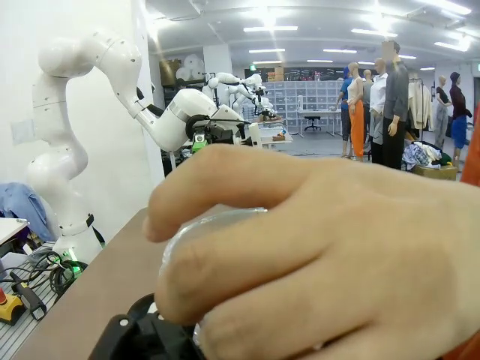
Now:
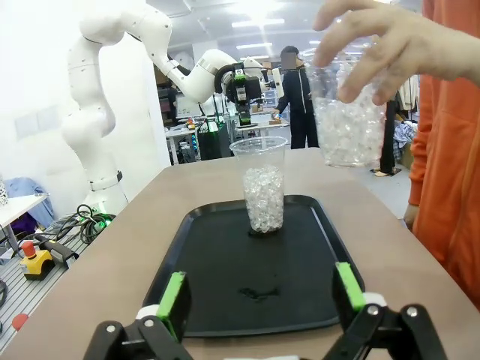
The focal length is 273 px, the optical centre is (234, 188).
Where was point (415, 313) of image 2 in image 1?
on the gripper
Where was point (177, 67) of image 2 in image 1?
[147, 107]
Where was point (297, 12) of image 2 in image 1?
[311, 20]
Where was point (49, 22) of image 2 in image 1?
[45, 26]
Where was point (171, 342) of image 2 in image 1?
on the gripper
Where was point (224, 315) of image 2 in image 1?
out of view
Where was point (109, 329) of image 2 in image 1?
on the gripper
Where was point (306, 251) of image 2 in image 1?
out of view
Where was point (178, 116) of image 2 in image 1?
hidden
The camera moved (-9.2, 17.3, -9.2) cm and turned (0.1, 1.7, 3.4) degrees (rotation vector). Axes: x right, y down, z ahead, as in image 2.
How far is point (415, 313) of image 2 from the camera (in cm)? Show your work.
Match in image 1: it moves with the camera, so can't triangulate
Estimated depth ≈ 7.9 cm
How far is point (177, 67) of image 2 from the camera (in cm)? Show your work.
Match in image 1: (147, 107)
Lens distortion: too large to triangulate
Estimated depth ≈ 76.3 cm
